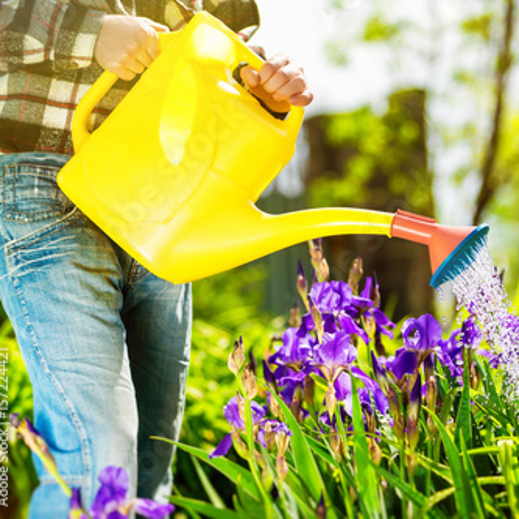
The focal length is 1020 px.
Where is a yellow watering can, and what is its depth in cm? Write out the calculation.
Pixel: (211, 169)
Edge pixels: (74, 119), (466, 265)
Span in pixels = sqrt((466 - 74)^2 + (265 - 119)^2) = 418 px
Real span ≈ 59.8 cm
Distance = focal length * real span / span in pixels = 1020 * 59.8 / 418 = 145.9 cm
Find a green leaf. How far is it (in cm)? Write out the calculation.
Pixel: (363, 458)
Edge pixels: (351, 376), (371, 516)
Span in pixels = sqrt((371 - 351)^2 + (516 - 376)^2) = 141 px
Real span ≈ 19.1 cm
Distance = focal length * real span / span in pixels = 1020 * 19.1 / 141 = 138.2 cm
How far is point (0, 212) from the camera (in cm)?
146.5
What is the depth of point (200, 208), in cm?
146.2
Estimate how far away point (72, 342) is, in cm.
144.3
